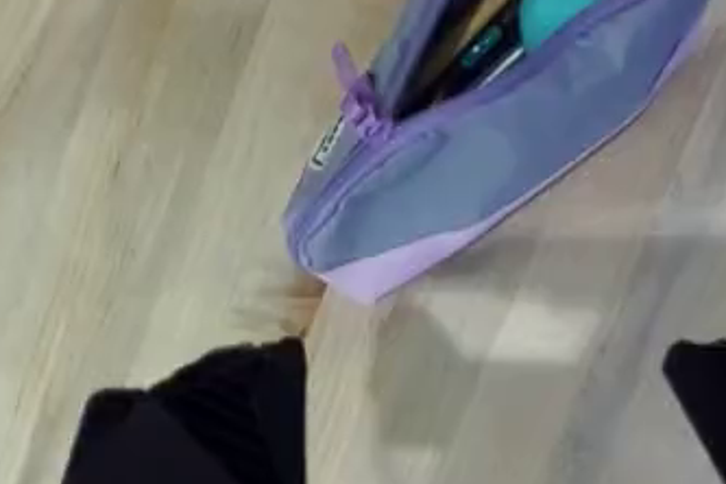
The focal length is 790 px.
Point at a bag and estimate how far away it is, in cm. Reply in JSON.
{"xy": [424, 175], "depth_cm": 32.7}
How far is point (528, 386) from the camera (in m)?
0.388
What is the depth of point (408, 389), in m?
0.406
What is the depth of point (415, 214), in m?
0.348
